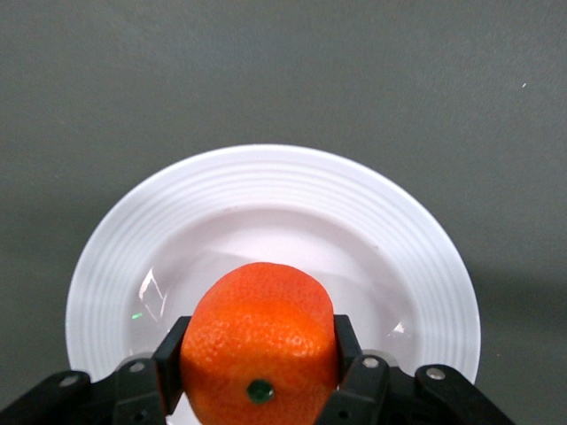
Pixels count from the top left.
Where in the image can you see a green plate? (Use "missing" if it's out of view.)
missing
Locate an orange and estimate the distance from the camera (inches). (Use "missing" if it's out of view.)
[258, 350], 4.6 inches
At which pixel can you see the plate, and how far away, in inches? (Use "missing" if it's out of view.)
[267, 189], 6.7 inches
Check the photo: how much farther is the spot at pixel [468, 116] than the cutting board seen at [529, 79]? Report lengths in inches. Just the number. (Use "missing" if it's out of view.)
missing
